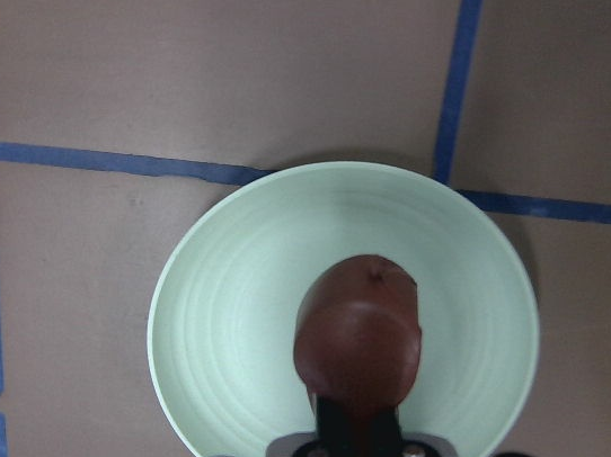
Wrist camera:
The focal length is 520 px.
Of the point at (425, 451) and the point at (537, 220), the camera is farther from the point at (537, 220).
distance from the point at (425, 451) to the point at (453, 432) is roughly 7.9 inches
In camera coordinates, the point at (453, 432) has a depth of 11.6 inches.
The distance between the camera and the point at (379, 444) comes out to 4.8 inches.
